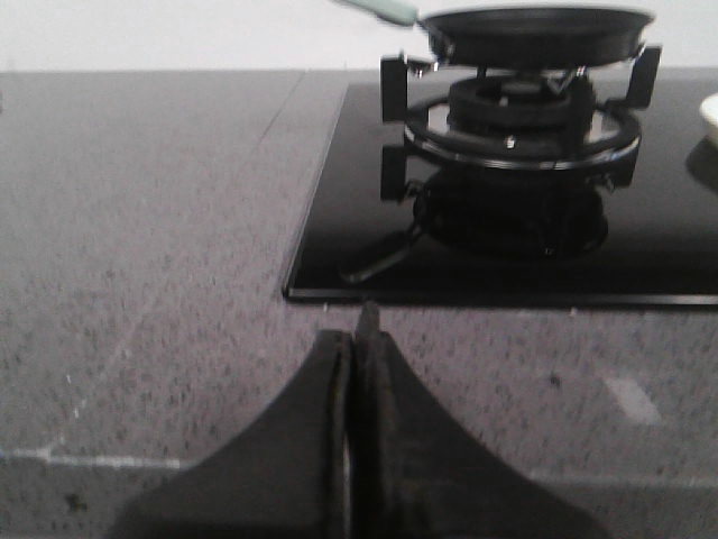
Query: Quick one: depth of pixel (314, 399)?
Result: 89 mm
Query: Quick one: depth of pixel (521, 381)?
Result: 201 mm
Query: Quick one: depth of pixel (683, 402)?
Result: 191 mm
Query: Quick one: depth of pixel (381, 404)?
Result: 87 mm
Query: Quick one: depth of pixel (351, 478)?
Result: 97 mm
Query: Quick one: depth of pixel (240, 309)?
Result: 245 mm
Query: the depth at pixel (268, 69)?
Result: 708 mm
